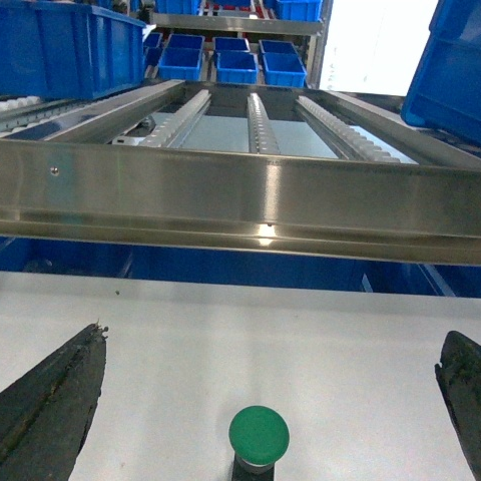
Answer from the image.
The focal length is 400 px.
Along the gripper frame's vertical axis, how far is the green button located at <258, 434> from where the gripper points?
down 15.5 cm
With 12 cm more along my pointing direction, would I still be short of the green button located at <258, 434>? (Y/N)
N
